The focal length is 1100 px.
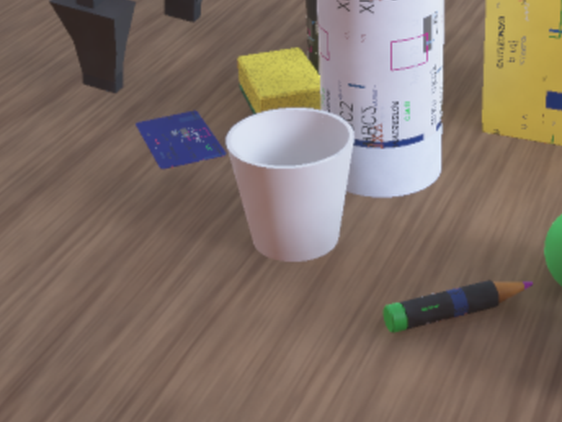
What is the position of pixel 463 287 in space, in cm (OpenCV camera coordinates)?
(11.0, 4.6, 67.2)

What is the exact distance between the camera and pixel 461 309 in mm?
665

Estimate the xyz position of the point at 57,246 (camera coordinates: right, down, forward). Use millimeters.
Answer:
(-155, 24, 764)

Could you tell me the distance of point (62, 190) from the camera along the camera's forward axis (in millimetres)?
829

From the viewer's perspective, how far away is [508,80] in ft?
2.748

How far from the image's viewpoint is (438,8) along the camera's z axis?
743 millimetres

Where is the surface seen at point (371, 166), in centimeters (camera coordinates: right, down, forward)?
(6.4, -3.2, 78.4)

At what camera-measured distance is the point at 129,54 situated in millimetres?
1042

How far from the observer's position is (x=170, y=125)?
910mm

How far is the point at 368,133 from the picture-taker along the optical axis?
770mm

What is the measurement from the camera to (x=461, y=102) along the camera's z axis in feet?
3.012

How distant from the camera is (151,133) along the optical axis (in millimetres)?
899
